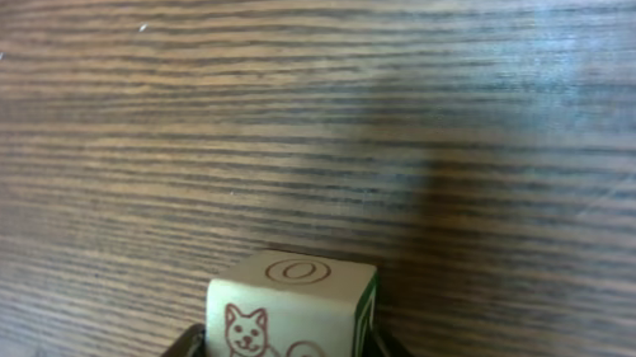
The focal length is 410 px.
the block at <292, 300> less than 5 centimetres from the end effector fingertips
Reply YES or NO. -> YES
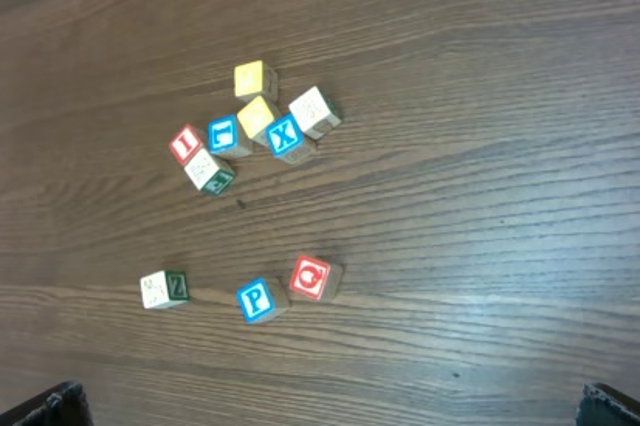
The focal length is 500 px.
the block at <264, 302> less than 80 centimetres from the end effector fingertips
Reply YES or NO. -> YES
